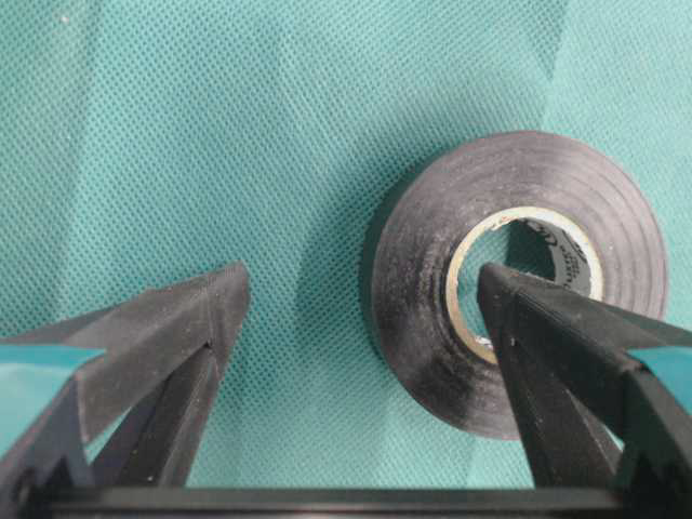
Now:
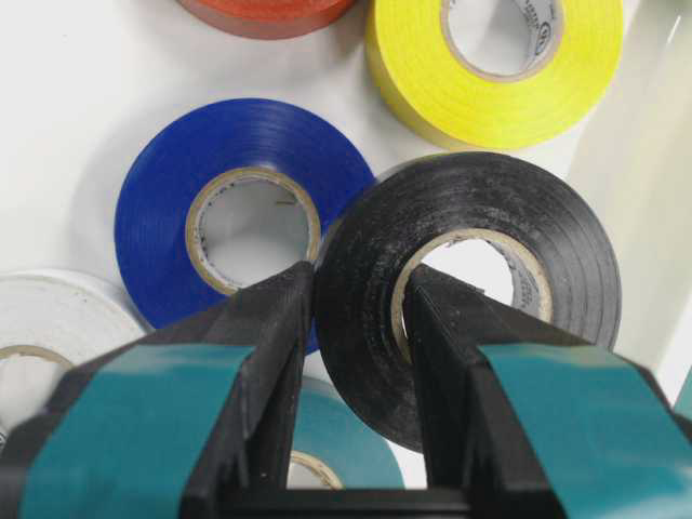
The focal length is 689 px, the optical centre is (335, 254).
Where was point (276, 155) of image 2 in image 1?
out of view
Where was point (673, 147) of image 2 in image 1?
out of view
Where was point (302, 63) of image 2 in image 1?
out of view
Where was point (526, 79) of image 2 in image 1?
out of view
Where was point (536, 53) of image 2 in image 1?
out of view
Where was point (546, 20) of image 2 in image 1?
out of view
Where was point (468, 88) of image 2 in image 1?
out of view
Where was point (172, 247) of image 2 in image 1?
out of view
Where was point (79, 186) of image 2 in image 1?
out of view
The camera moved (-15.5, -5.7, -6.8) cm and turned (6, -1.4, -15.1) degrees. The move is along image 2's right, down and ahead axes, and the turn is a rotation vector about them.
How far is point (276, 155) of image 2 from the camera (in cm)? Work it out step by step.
Match in image 1: out of view, so can't triangulate
Depth by eye ≈ 19.4 cm
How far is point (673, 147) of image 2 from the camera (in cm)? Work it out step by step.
Match in image 1: out of view, so can't triangulate
Depth by eye ≈ 22.3 cm
